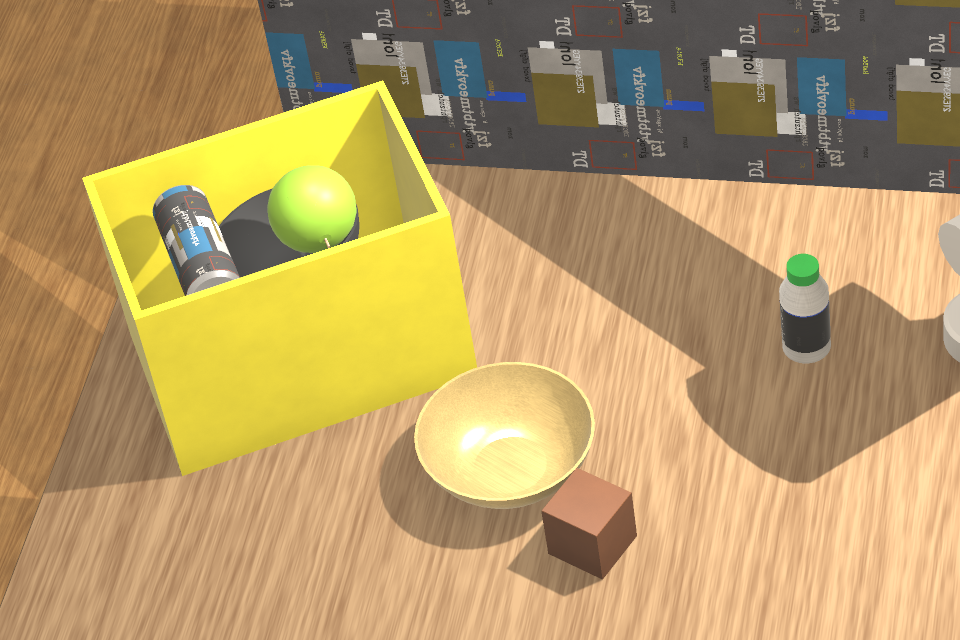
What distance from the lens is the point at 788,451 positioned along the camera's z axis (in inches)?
103.77

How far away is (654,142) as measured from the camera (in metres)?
3.345

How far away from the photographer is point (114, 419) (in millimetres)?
2762

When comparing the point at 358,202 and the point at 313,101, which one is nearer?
the point at 358,202

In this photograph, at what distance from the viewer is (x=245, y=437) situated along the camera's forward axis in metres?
2.695

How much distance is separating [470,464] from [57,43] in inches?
80.64

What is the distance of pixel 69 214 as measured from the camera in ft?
13.933

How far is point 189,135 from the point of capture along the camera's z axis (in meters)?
4.333

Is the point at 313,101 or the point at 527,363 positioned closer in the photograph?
the point at 527,363

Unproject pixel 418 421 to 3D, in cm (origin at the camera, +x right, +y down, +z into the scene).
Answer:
(-5.7, 9.4, 264.1)

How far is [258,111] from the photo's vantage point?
4352 millimetres

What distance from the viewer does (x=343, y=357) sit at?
266.5 centimetres

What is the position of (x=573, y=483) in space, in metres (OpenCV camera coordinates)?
(0.084, 0.147, 2.558)

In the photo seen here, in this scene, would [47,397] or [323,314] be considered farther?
[47,397]

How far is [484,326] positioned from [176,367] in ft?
1.116

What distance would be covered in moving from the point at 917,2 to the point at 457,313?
741 mm

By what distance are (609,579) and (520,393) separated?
8.71 inches
